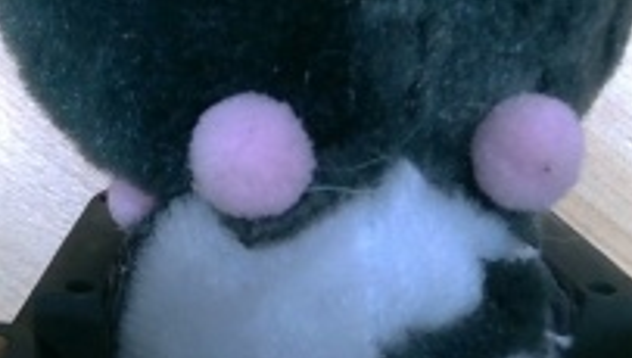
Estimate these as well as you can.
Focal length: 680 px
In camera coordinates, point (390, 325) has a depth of 6.3 centimetres.
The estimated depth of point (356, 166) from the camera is 6.2 centimetres.
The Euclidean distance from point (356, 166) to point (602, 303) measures 3.5 centimetres.
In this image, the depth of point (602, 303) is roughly 7.7 centimetres.
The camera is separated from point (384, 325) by 6.2 centimetres.
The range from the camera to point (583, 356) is 7.7 centimetres.
